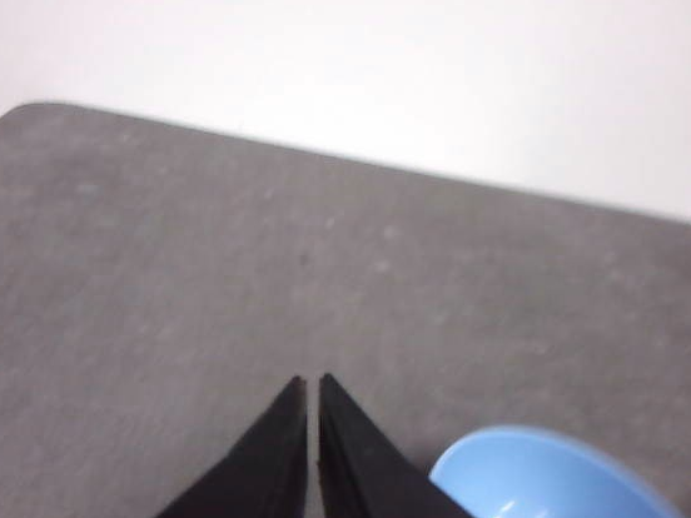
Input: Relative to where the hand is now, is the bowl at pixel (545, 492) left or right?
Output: right
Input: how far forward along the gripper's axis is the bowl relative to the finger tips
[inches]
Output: 5.5
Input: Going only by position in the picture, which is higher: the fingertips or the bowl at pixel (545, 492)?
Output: the fingertips
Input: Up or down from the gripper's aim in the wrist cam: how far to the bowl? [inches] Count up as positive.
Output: -6.2
